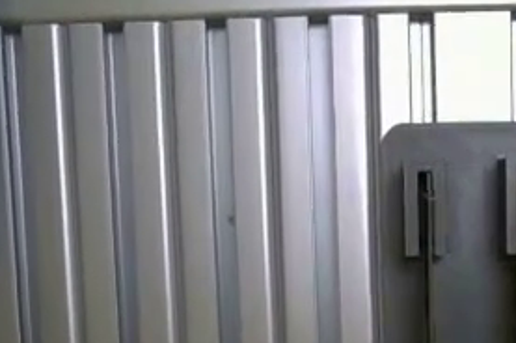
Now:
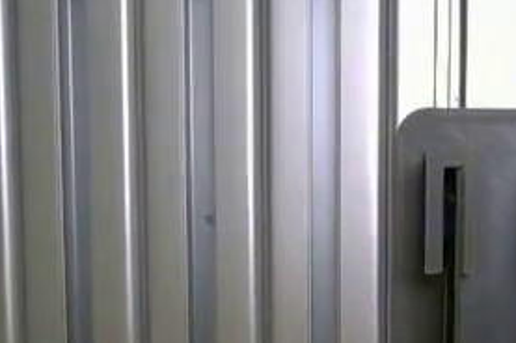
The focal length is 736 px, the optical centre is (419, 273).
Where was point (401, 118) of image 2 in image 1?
[384, 132]
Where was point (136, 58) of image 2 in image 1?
[167, 91]
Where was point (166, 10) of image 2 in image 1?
[191, 52]
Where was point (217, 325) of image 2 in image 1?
[239, 306]
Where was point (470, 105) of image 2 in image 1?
[439, 120]
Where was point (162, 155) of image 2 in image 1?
[191, 169]
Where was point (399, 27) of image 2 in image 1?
[380, 59]
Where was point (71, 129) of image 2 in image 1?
[116, 151]
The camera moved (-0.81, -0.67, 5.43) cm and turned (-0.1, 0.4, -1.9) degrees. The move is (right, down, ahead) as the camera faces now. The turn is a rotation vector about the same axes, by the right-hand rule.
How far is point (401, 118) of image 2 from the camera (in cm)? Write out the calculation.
Same point in image 1: (384, 132)
Lens distortion: small
Corrected for the turn = (384, 132) rotated by (0.1, -0.4, 1.9) degrees = (384, 129)
Shift in x = 384 - 401 = -17 px
Pixels from centre = 384 - 419 = -35 px
Depth = (focal length · move right - pixels from centre · move ahead) / shift = (736 · (-0.81) - (-35) · 5.43) / (-17) = (-596.16 - (-190.05)) / (-17) = -406.11 / (-17) = 23.9 cm
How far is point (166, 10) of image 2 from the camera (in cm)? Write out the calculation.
Same point in image 1: (191, 52)
Lens distortion: small
Corrected for the turn = (191, 52) rotated by (0.1, -0.4, 1.9) degrees = (193, 43)
Shift in y = 43 - 10 = 33 px
Pixels from centre = 43 - 273 = -230 px
Depth = (focal length · move down - pixels from centre · move ahead) / shift = (736 · (-0.67) - (-230) · 5.43) / 33 = (-493.12 - (-1248.9)) / 33 = 755.78 / 33 = 22.9 cm
